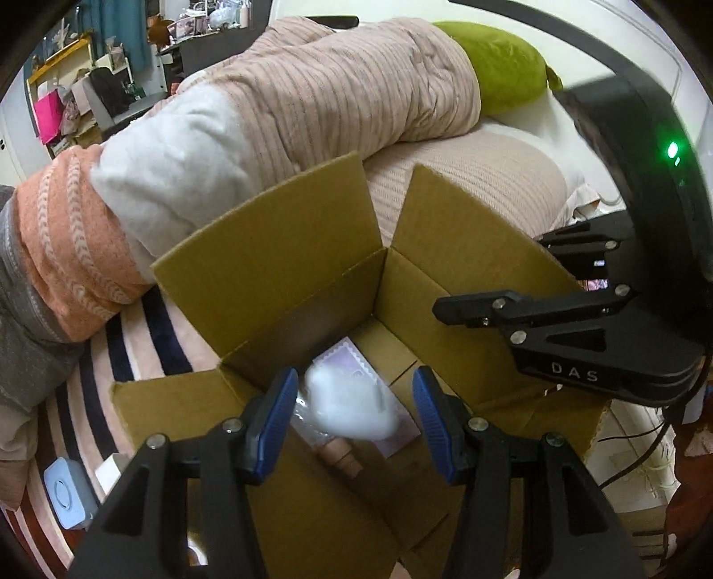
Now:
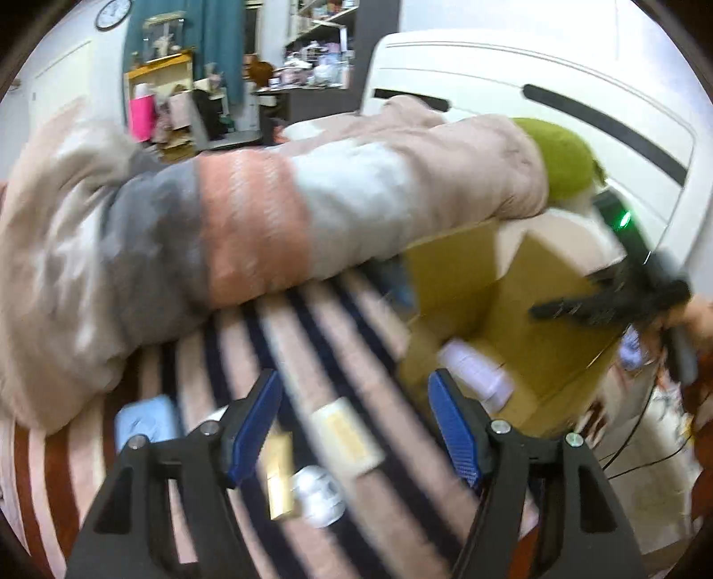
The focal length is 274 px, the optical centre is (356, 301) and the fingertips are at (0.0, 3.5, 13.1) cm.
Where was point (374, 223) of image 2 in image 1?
[193, 195]
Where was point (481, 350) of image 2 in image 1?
[372, 358]
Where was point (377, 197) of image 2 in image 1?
[189, 161]
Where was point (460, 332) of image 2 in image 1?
[348, 323]
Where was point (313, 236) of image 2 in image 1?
[130, 237]
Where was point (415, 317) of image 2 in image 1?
[218, 358]
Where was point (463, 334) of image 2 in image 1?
[353, 324]
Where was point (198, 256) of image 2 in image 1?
[38, 303]
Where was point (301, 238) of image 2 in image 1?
[117, 245]
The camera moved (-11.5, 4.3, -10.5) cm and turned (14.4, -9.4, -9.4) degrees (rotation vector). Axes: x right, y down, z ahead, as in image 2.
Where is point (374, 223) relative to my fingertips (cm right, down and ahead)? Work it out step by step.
Match in image 1: (193, 195)
Lens distortion: too large to triangulate
Depth ≈ 33.6 cm
Right of the camera ≈ 2.3 cm
Down from the camera ≈ -9.9 cm
From the fingertips = (right, down, depth) - fingertips = (2.3, -9.9, 33.6) - (0.0, 3.5, 13.1) = (2.3, -13.4, 20.5) cm
Between the fingers? no
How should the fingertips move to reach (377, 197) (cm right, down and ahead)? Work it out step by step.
Match in image 1: (189, 161)
Lens distortion: too large to triangulate
Depth ≈ 32.5 cm
Right of the camera ≈ 2.7 cm
Down from the camera ≈ -12.9 cm
From the fingertips = (right, down, depth) - fingertips = (2.7, -12.9, 32.5) - (0.0, 3.5, 13.1) = (2.7, -16.4, 19.4) cm
Between the fingers? no
